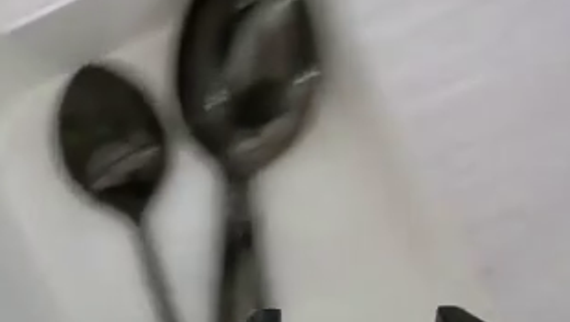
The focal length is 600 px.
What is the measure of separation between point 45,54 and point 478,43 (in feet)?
0.515

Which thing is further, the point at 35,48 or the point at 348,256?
the point at 348,256

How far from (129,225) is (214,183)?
0.034 meters

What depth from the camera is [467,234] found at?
0.229m

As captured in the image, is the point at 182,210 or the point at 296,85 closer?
the point at 296,85

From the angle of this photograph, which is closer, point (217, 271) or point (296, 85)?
point (296, 85)

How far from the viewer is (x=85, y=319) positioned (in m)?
0.215

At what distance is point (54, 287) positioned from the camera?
0.708 feet

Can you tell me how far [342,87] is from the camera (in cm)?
23.0

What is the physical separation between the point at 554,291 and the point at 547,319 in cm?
1.1

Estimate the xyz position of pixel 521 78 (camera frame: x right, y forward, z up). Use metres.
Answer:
(0.091, 0.234, 0.031)

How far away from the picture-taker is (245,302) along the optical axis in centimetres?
21.9

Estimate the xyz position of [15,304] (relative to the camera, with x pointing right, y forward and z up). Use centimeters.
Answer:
(-9.9, 21.6, -5.3)

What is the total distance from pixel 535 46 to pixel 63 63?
17.6 centimetres

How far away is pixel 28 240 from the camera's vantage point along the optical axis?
216mm

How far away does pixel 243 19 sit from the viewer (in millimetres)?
192

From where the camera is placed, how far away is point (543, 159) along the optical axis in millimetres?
233

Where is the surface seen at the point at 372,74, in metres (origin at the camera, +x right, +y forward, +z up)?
(0.033, 0.231, 0.032)

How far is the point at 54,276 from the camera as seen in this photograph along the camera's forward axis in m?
0.216

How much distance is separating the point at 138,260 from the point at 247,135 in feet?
0.202
